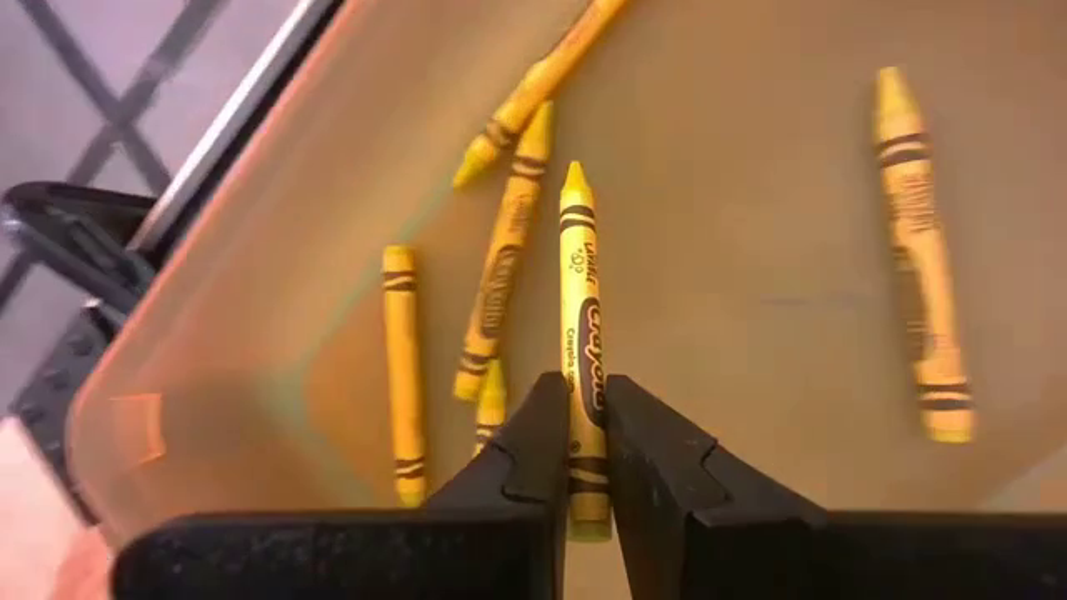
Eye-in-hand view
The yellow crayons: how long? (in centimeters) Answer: 9.5 cm
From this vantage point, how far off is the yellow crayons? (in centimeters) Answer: 13.3 cm
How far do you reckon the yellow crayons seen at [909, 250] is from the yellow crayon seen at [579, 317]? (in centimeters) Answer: 9.0 cm
